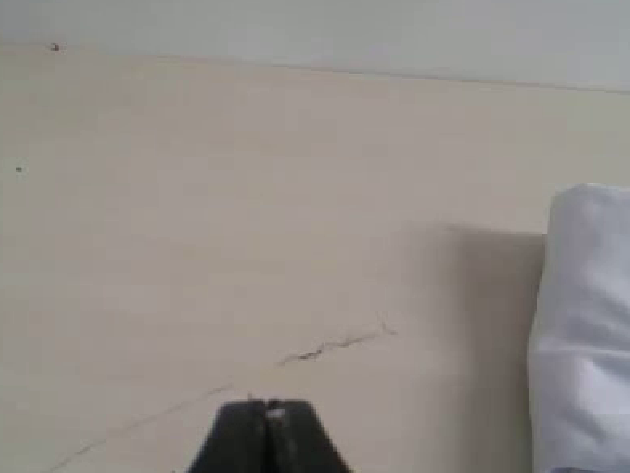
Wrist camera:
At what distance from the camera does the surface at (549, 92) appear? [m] 0.651 m
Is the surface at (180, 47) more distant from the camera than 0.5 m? yes
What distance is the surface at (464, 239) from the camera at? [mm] 470 mm
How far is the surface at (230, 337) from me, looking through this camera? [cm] 38.5 cm
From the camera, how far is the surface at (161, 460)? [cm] 32.1 cm
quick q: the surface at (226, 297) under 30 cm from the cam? no
